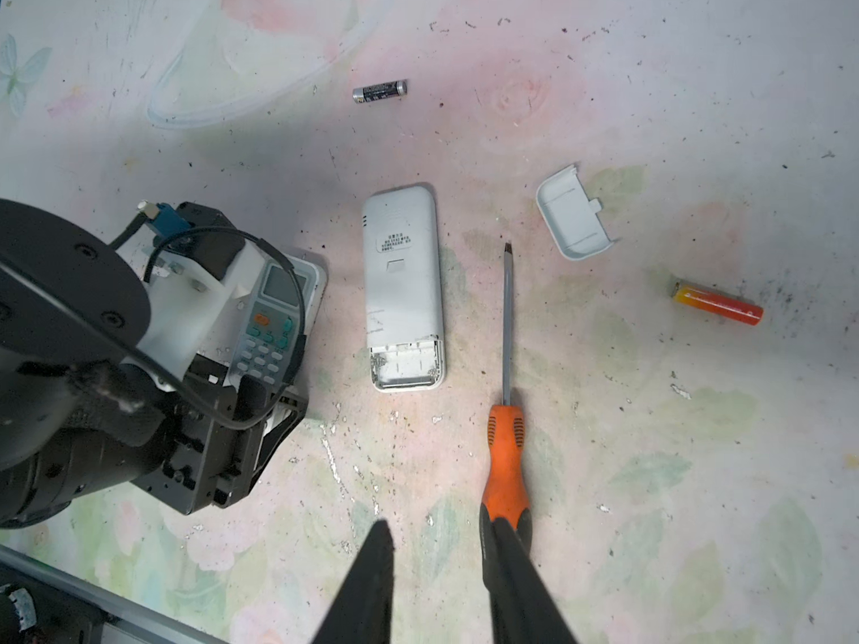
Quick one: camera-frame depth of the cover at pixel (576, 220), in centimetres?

25.0 centimetres

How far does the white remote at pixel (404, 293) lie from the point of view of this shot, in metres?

0.265 metres

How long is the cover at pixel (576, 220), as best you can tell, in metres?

0.058 metres

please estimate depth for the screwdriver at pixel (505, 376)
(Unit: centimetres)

25.3 centimetres

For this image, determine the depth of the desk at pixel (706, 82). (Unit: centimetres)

23.6 centimetres

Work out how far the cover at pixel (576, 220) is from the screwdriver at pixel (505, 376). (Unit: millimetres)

106 millimetres

